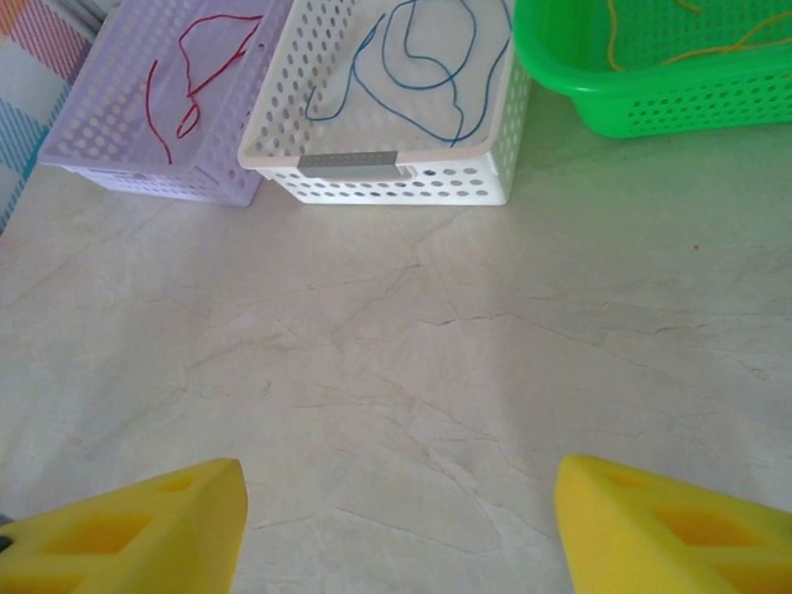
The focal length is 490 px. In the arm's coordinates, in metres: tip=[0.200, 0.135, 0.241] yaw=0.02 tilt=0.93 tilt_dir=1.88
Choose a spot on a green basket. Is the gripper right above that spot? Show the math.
Green basket: pixel (738, 87)
Where the gripper would land: (539, 502)
Offset right in the picture ~ 0.138 m
Offset up in the picture ~ 0.201 m
Picture right, in the arm's axes = (cos(yaw), sin(yaw)) = (cos(0.02), sin(0.02)) = (1.000, 0.020)
Picture up, in the arm's axes = (-sin(yaw), cos(yaw)) = (-0.020, 1.000)
Move = offset right * picture right + offset up * picture up = 0.138 * (1.000, 0.020) + 0.201 * (-0.020, 1.000) = (0.134, 0.204) m
Target = tip + move = (0.200, 0.135) + (0.134, 0.204) = (0.334, 0.339) m
Distance to move = sqrt(0.134**2 + 0.204**2) = 0.244 m
Lined up (within 0.02 m)? 0.244 >= 0.02, so no
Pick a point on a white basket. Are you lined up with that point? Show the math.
White basket: pixel (364, 157)
Where the gripper would land: (539, 502)
Offset right in the picture ~ -0.077 m
Offset up in the picture ~ 0.215 m
Picture right, in the arm's axes = (cos(yaw), sin(yaw)) = (cos(0.02), sin(0.02)) = (1.000, 0.020)
Picture up, in the arm's axes = (-sin(yaw), cos(yaw)) = (-0.020, 1.000)
Move = offset right * picture right + offset up * picture up = -0.077 * (1.000, 0.020) + 0.215 * (-0.020, 1.000) = (-0.081, 0.213) m
Target = tip + move = (0.200, 0.135) + (-0.081, 0.213) = (0.119, 0.348) m
Distance to move = sqrt((-0.081)**2 + 0.213**2) = 0.228 m
Lined up (within 0.02 m)? 0.228 >= 0.02, so no
